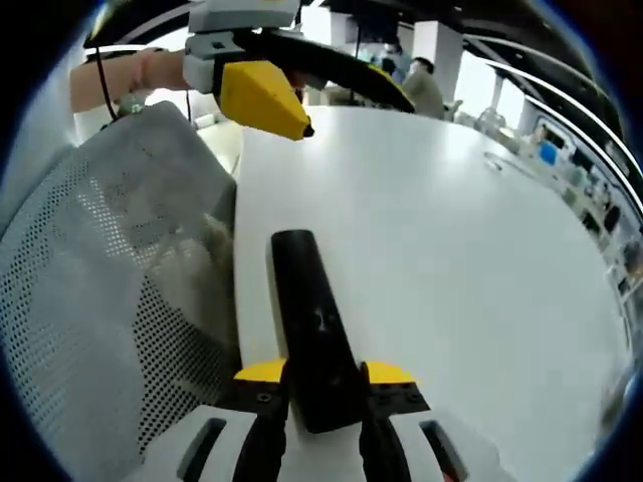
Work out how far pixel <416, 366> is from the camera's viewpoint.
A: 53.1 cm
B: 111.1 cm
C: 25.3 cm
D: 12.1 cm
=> D
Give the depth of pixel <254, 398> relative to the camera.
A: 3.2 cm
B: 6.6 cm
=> B
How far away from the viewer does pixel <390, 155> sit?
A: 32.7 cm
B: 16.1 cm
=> A
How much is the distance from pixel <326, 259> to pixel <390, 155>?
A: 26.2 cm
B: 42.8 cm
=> A
